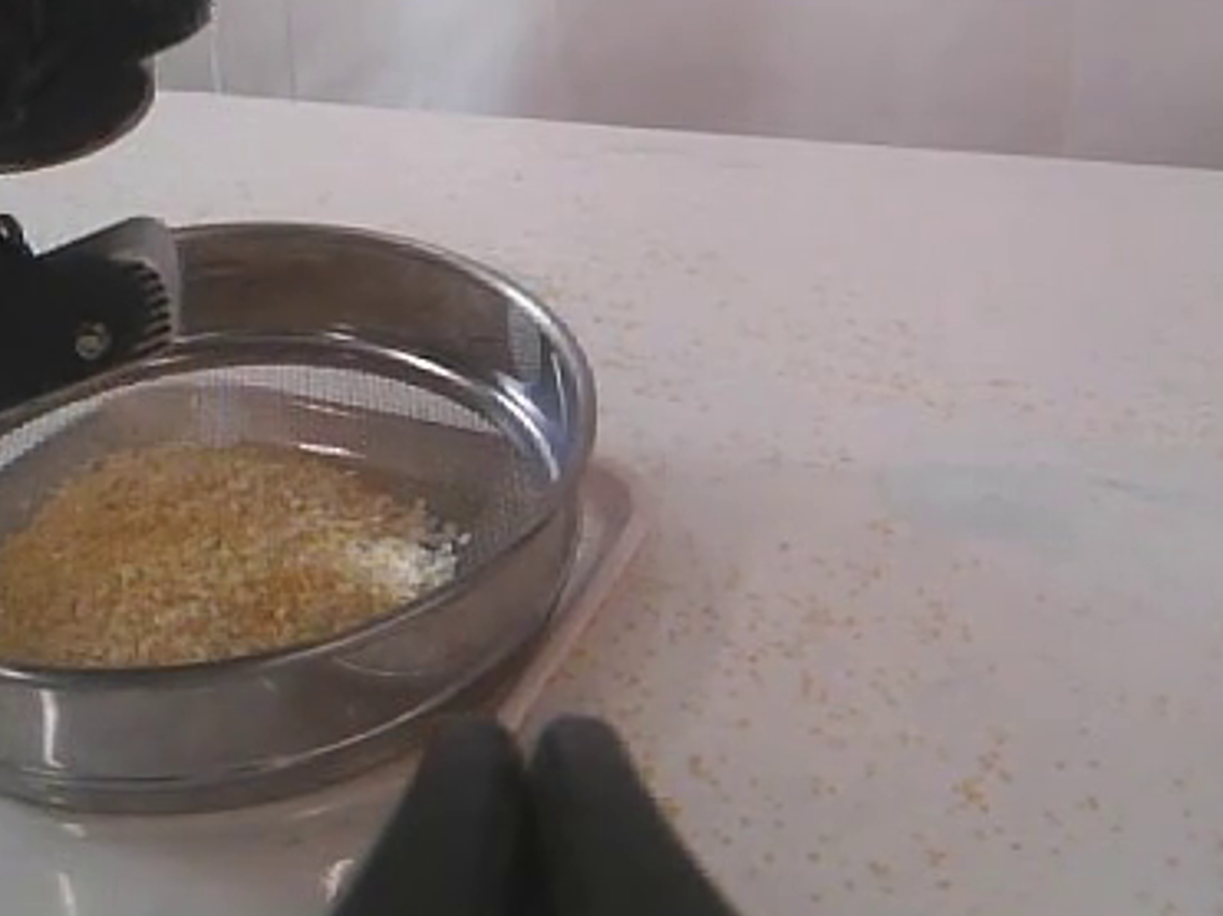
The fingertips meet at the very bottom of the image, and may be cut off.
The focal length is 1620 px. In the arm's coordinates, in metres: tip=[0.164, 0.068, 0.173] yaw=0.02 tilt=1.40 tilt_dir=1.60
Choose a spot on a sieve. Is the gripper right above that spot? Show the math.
Sieve: at (538, 390)
Where the gripper would land: below the picture
Error right in the picture ≈ 0.012 m
Error up in the picture ≈ 0.310 m
Picture right, in the arm's axes = (cos(yaw), sin(yaw)) = (cos(0.02), sin(0.02)) = (1.000, 0.020)
Picture up, in the arm's axes = (-sin(yaw), cos(yaw)) = (-0.020, 1.000)
Move = error right × picture right + error up × picture up = 0.012 × (1.000, 0.020) + 0.310 × (-0.020, 1.000) = (0.006, 0.310) m
Target = tip + move = (0.164, 0.068) + (0.006, 0.310) = (0.170, 0.378) m
Distance to move = √(0.006² + 0.310²) = 0.310 m
Lined up (within 0.02 m)? 0.310 ≥ 0.02, so no
